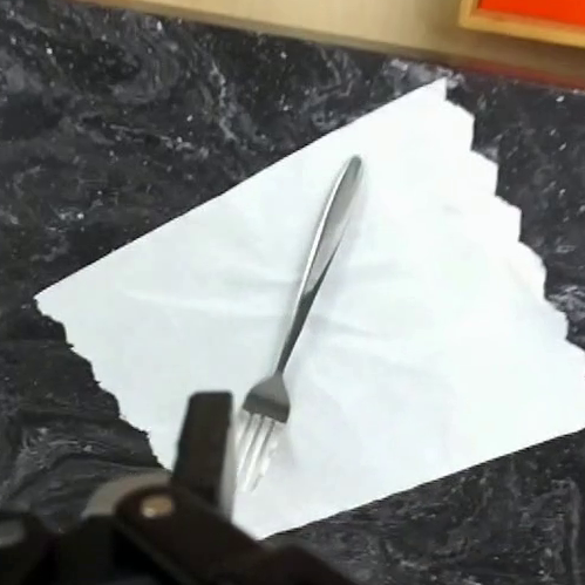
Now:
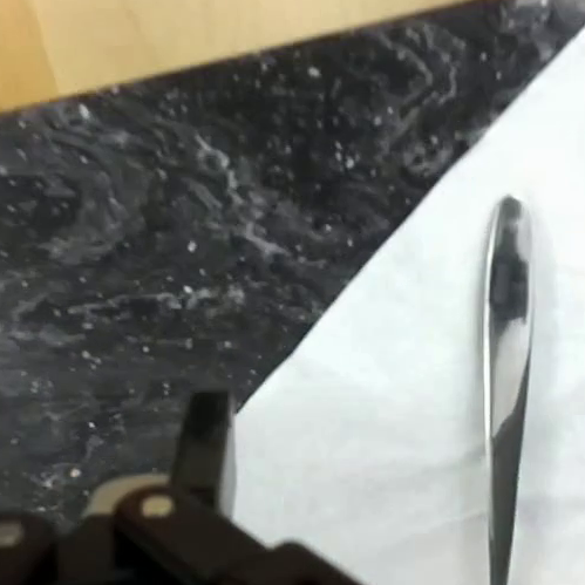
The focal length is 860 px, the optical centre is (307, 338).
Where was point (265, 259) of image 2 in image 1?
[225, 140]
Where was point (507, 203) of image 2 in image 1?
[355, 158]
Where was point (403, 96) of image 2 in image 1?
[323, 85]
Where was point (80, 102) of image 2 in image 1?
[158, 20]
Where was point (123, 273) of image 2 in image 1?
[148, 118]
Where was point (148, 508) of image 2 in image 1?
on the gripper
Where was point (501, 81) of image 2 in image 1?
[371, 98]
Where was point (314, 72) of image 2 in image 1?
[283, 55]
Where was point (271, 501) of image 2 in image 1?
[182, 269]
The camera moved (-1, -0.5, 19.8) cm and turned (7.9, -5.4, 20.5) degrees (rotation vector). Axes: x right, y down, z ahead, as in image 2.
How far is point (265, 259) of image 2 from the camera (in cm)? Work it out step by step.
Match in image 1: (225, 140)
Lens distortion: small
With the camera's turn undone = (225, 140) rotated by (-7.9, 5.4, -20.5) degrees = (264, 286)
Disparity in y = 286 - 259 = 27 px
Pixels from centre = 286 - 338 = -52 px
Depth = (focal length × move down - pixels from centre × move ahead) / disparity = (860 × (-0.5) - (-52) × 19.8) / 27 = (-430 - (-1029.6)) / 27 = 599.6 / 27 = 22.2 cm
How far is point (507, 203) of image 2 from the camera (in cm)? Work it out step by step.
Match in image 1: (355, 158)
Lens distortion: small
With the camera's turn undone = (355, 158) rotated by (-7.9, 5.4, -20.5) degrees = (389, 256)
Disparity in x = 389 - 507 = -118 px
Pixels from centre = 389 - 307 = 82 px
Depth = (focal length × move right - pixels from centre × move ahead) / disparity = (860 × (-1) - 82 × 19.8) / (-118) = (-860 - 1623.6) / (-118) = -2483.6 / (-118) = 21.0 cm
